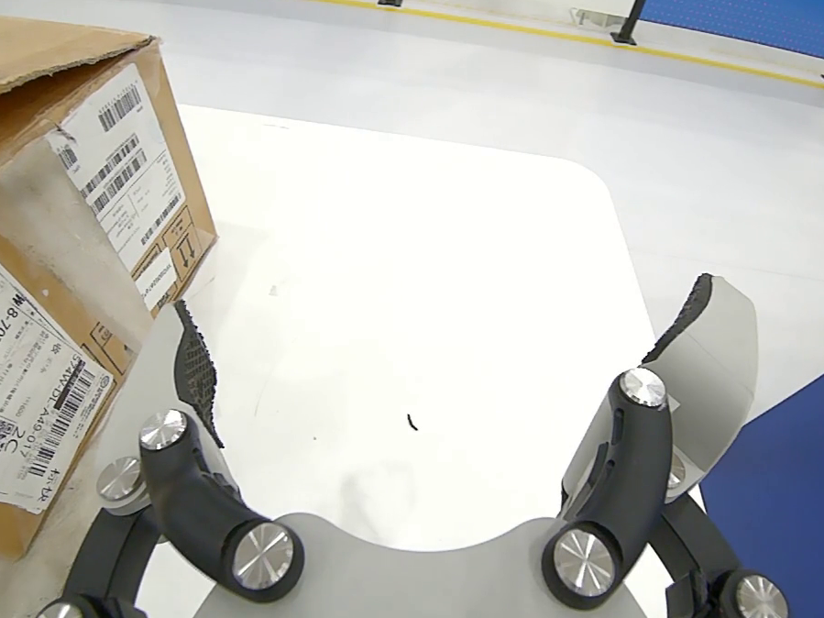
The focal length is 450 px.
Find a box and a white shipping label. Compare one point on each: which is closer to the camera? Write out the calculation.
Box: at (45, 217), depth ≈ 20.3 cm
White shipping label: at (110, 147), depth ≈ 23.9 cm
Comparison: 20.3 < 23.9
Closer: box
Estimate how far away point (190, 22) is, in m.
2.22
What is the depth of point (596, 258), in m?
0.40
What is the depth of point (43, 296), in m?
0.21
